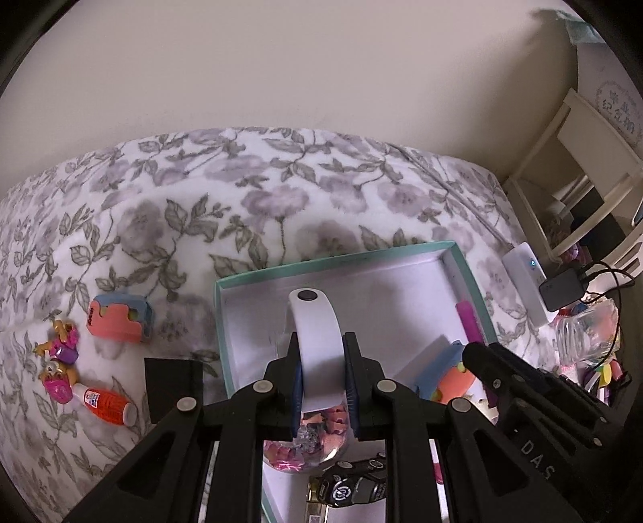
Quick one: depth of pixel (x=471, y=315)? 14.8 centimeters
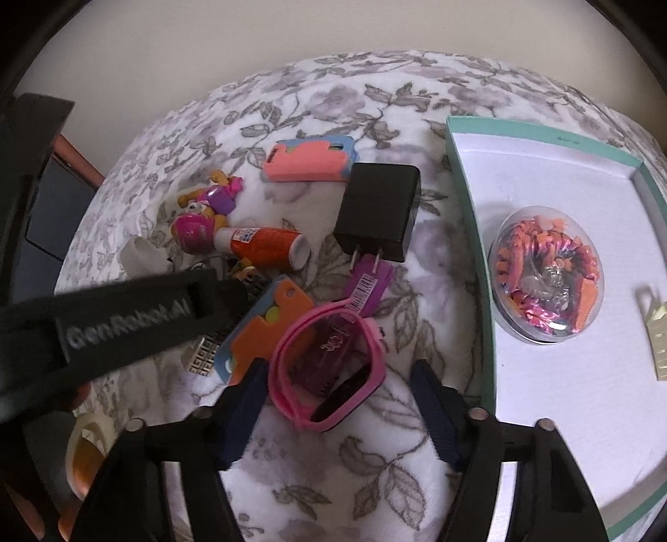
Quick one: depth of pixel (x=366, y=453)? 11.5 centimeters
